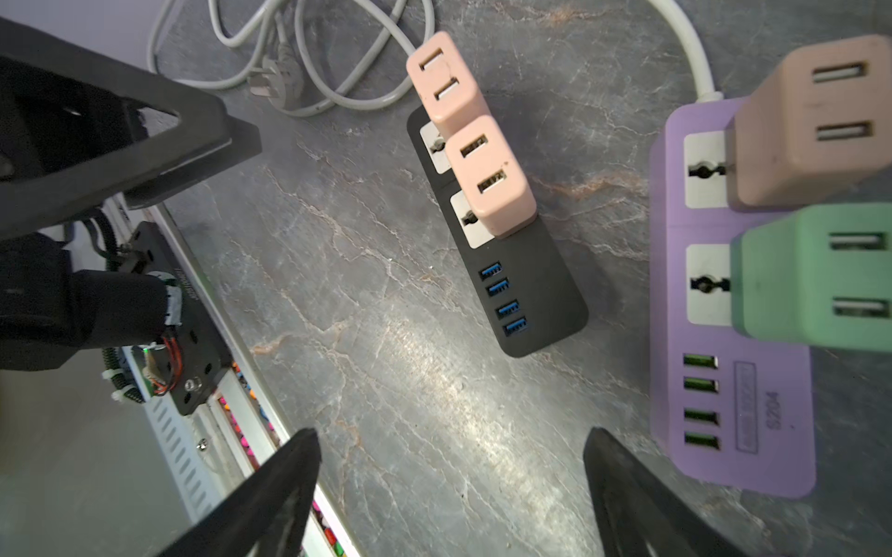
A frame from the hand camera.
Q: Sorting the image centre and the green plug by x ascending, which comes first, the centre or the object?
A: The centre
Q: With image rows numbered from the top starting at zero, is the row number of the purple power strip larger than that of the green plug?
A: Yes
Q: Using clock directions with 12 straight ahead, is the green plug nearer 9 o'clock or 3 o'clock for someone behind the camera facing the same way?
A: 3 o'clock
